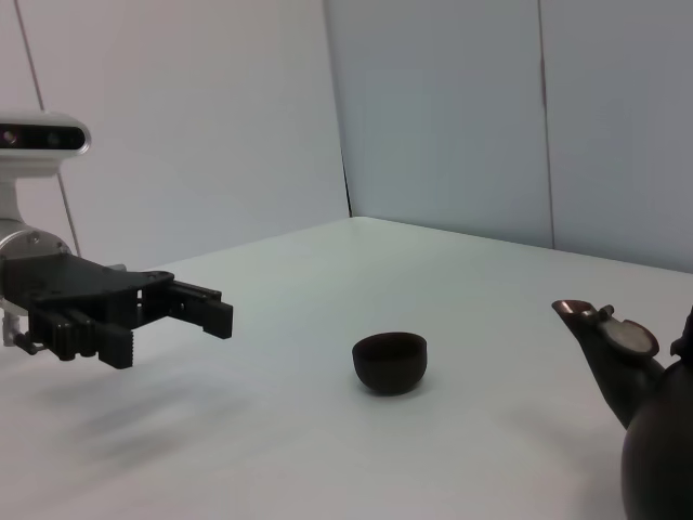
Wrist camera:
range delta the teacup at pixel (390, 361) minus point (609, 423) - 9 cm
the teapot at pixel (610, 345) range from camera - 28 cm
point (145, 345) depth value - 59 cm
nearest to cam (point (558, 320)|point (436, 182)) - point (558, 320)
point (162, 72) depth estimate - 84 cm
